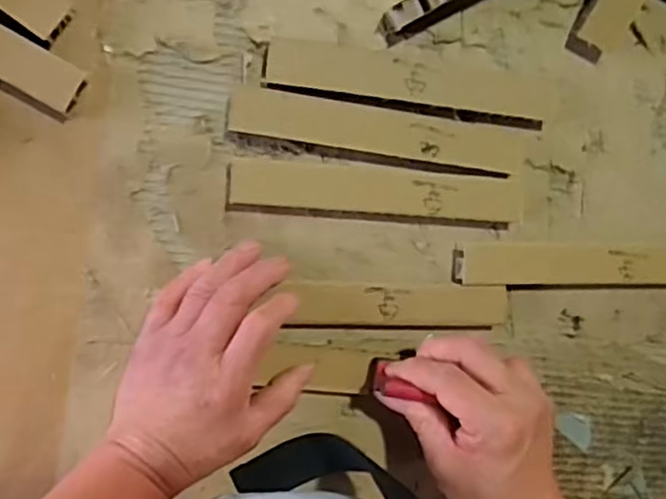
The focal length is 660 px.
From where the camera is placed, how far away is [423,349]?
1.380 feet

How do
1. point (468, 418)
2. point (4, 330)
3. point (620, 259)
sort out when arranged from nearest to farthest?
point (468, 418) → point (4, 330) → point (620, 259)

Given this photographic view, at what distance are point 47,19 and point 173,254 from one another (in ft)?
0.54

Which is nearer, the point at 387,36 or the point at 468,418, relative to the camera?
the point at 468,418

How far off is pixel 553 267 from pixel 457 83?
0.14m

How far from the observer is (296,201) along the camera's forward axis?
0.45 metres

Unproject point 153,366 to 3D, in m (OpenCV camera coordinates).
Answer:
(-0.109, 0.071, 0.403)

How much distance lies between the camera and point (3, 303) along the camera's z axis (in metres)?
0.42

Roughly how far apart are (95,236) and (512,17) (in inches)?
12.70

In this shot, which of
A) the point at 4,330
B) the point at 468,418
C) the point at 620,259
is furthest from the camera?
the point at 620,259

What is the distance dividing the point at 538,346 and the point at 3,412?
36.7cm

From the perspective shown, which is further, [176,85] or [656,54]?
[656,54]

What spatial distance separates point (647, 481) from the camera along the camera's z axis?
498 mm

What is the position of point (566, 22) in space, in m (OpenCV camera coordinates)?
(0.167, -0.162, 0.470)

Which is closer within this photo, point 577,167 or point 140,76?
point 140,76

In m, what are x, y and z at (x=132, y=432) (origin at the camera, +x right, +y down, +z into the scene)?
(-0.121, 0.110, 0.399)

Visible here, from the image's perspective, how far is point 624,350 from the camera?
48.9 centimetres

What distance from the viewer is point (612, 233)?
0.48 meters

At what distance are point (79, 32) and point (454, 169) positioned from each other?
26.0 centimetres

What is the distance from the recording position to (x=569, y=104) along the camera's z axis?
0.47m

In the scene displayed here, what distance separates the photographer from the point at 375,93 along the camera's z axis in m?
0.44

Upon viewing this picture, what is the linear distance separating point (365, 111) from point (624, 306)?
24.1cm

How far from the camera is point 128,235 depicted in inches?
17.09
